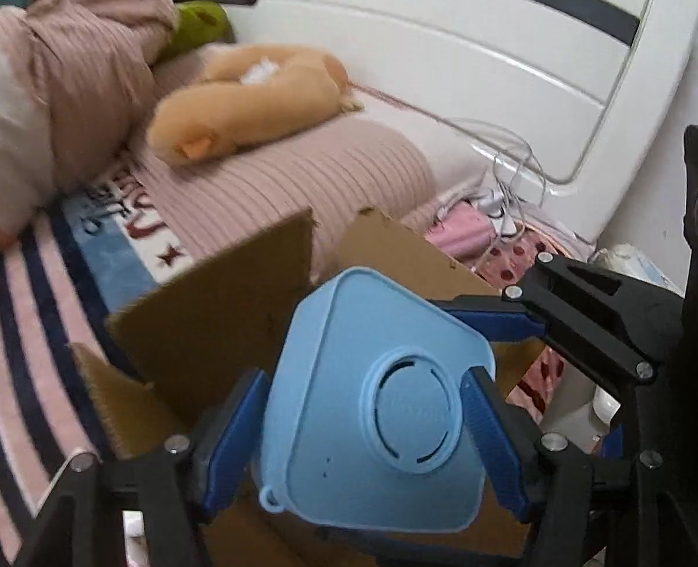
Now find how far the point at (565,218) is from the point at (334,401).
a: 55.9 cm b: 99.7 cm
a: 55.9 cm
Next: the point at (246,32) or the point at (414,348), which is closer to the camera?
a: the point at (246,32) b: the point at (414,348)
b: the point at (414,348)
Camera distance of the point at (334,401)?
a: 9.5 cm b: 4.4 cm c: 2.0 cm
a: 9.5 cm
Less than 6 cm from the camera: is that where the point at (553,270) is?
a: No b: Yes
a: No
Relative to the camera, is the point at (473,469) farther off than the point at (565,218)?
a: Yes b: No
b: No
